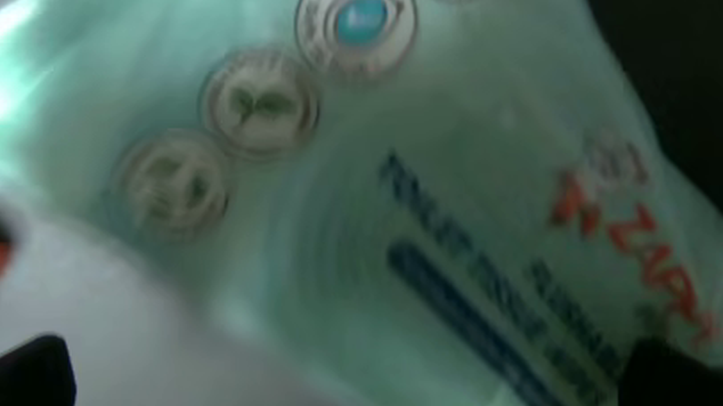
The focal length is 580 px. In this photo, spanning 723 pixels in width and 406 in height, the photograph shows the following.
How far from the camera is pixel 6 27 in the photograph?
0.289 ft

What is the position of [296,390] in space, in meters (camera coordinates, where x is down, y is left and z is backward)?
(0.040, 0.014, -0.126)

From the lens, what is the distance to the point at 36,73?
0.296 feet

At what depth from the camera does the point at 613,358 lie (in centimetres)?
11.3

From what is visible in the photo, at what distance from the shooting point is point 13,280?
10.9 centimetres

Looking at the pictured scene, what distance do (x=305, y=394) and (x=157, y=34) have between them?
8.0 centimetres

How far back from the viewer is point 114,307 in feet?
0.373

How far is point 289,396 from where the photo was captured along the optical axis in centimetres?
12.6

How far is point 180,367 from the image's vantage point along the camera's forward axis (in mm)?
121

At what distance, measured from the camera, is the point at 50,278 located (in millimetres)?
110

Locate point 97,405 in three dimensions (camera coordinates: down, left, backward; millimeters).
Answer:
(43, 57, -125)

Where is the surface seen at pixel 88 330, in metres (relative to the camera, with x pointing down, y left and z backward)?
(0.025, 0.055, -0.116)

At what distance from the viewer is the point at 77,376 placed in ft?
0.396
